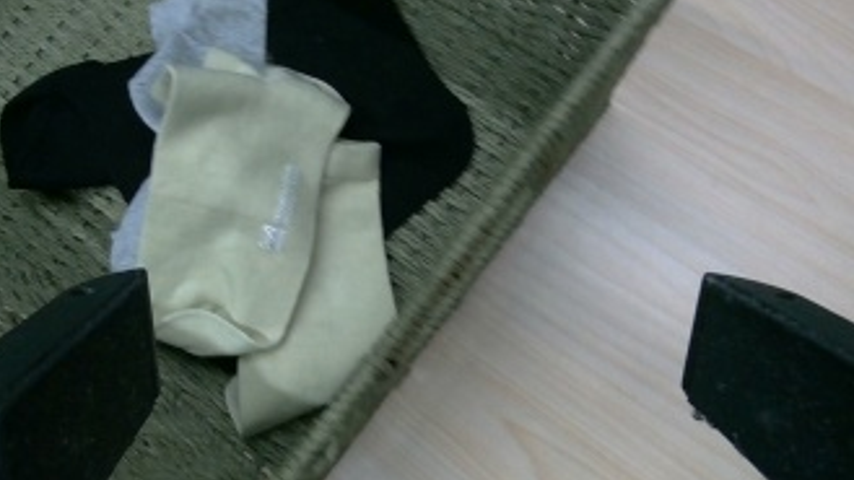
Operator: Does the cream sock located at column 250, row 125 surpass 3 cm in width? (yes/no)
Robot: yes
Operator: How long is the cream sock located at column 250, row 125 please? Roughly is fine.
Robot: I make the cream sock located at column 250, row 125 about 13 cm.
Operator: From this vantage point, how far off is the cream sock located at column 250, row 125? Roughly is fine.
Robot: Somewhere near 25 cm.
